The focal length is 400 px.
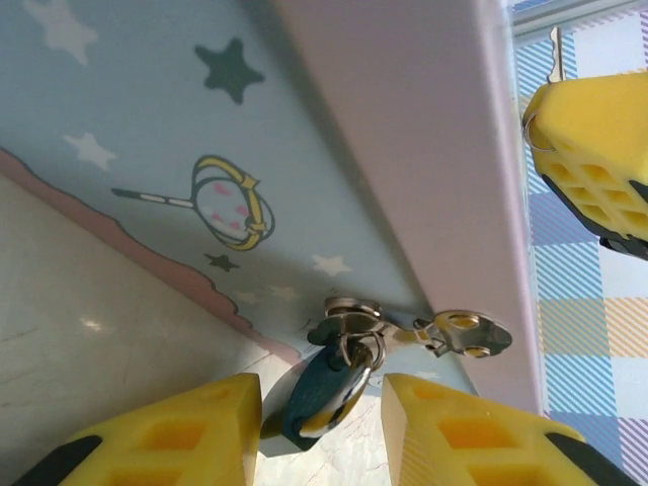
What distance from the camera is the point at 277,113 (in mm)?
46

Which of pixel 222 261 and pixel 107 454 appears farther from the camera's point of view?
pixel 222 261

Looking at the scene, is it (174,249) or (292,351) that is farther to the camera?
(292,351)

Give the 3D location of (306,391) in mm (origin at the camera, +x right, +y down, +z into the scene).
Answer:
(-3, 32, 86)

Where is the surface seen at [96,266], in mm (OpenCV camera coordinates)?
(-44, 4, 78)

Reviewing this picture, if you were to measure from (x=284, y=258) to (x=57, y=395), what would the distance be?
4.7 cm

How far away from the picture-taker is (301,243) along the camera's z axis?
0.223ft

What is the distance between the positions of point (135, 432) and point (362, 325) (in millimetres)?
46

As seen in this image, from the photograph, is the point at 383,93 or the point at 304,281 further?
the point at 304,281

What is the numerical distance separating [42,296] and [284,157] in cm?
5.1

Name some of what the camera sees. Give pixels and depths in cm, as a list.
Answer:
- metal hasp (461, 332): 7.8 cm
- tiny padlock (322, 393): 8.6 cm

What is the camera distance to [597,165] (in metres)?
0.124

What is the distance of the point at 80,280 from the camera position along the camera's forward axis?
0.075 meters

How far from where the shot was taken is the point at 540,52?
67.7 cm

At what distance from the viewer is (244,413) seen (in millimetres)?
75

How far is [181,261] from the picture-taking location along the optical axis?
0.082 meters

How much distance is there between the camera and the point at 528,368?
0.304 ft

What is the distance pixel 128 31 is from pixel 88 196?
0.036m
